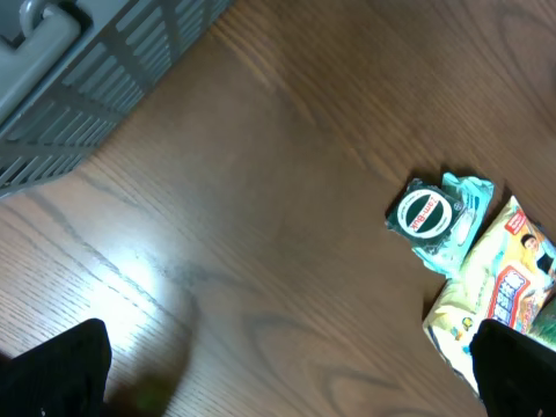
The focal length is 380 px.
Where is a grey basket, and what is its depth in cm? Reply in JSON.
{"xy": [80, 42], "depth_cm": 13.2}
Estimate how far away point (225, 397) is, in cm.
42.8
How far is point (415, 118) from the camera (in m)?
0.434
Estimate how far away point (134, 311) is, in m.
0.402
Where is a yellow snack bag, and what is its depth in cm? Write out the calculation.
Location: (514, 262)
Edges: (446, 359), (542, 234)
Span in pixels = sqrt((542 - 446)^2 + (359 - 234)^2) = 158 px
Physical span ≈ 18.6 cm
Depth = focal length * physical span / span in pixels = 380 * 18.6 / 158 = 44.7 cm
